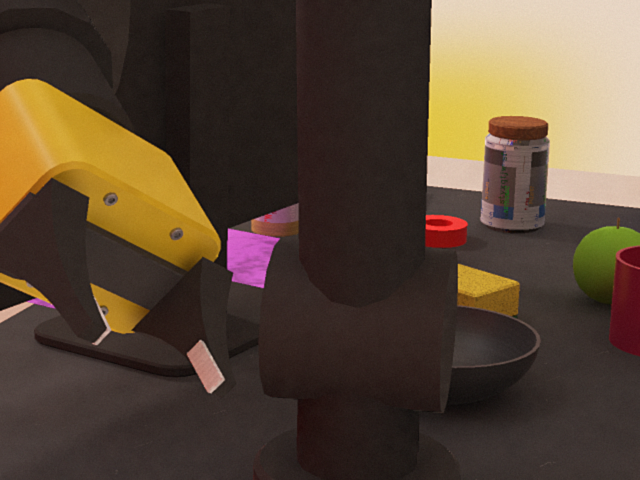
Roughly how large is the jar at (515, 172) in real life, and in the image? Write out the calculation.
Real size ≈ 12.7 cm
Opposite edges: (511, 232), (519, 116)
Size in pixels = √((519 − 511)² + (232 − 116)²) = 116 px
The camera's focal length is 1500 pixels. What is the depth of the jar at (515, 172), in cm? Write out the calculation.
Distance from the camera = focal length × real size ÷ size in pixels = 1500 × 12.7 ÷ 116 = 164.2 cm
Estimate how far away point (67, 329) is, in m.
1.271
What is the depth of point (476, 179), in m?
5.706
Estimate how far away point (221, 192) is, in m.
1.285
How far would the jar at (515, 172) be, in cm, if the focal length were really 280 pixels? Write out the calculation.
Distance from the camera = focal length × real size ÷ size in pixels = 280 × 12.7 ÷ 116 = 30.7 cm
